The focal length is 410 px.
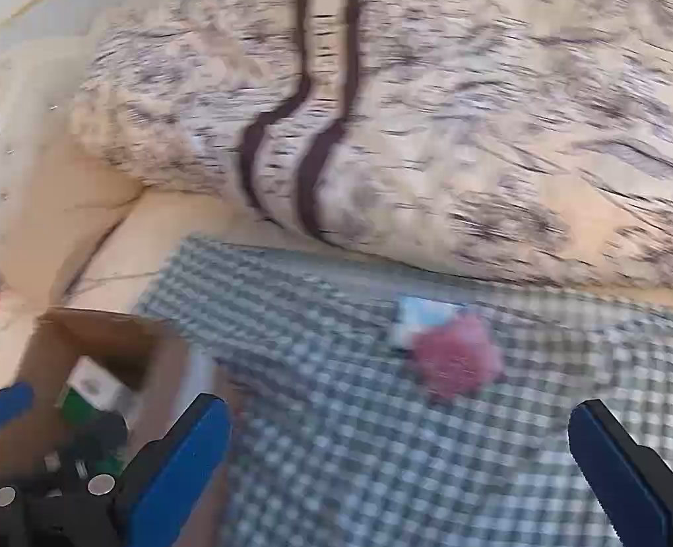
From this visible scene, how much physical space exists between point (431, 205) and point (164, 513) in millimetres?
363

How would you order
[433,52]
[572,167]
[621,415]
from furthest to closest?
[433,52], [572,167], [621,415]

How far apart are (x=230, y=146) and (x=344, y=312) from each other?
253 millimetres

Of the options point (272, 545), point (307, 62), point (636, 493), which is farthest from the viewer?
point (307, 62)

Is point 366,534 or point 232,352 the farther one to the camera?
point 232,352

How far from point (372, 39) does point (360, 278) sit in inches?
14.13

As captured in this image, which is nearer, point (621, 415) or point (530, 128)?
point (621, 415)

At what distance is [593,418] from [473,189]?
32.3 centimetres

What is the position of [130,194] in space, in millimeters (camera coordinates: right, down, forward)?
(-443, -165, 779)

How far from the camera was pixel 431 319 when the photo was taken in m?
0.37

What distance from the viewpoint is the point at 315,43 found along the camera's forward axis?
1.888 feet

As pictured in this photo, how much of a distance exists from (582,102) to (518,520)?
17.07 inches

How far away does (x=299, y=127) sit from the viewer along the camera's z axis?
50.2cm

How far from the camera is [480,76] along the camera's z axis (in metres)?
0.46

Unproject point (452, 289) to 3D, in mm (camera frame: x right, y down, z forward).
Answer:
(119, 17, 406)

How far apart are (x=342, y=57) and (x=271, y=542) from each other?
24.67 inches

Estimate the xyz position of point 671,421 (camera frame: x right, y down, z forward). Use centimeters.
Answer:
(27.7, 12.8, 23.9)

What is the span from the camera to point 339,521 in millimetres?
303

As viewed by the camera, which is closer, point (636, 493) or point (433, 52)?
point (636, 493)

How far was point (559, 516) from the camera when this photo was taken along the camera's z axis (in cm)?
24.1

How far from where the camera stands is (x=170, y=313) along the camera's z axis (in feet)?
1.70

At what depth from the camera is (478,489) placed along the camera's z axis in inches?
11.09

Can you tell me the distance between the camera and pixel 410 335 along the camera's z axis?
0.37 metres
